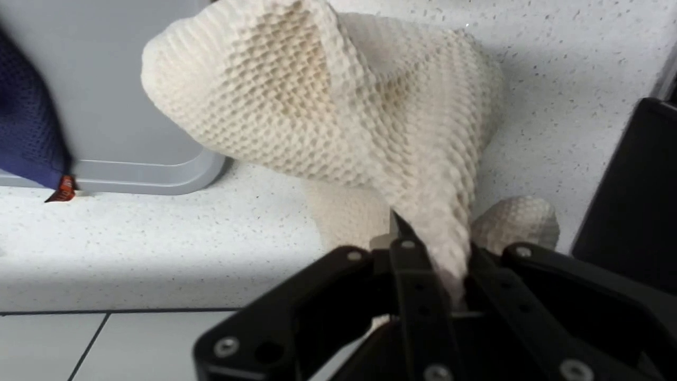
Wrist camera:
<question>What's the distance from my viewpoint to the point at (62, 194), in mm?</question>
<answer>315</answer>
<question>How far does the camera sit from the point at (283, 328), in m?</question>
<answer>0.089</answer>
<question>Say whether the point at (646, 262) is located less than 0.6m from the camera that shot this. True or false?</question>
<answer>True.</answer>
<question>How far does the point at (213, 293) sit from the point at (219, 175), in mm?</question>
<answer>157</answer>
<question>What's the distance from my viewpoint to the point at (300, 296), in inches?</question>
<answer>3.9</answer>
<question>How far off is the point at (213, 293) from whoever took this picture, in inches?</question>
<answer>16.4</answer>
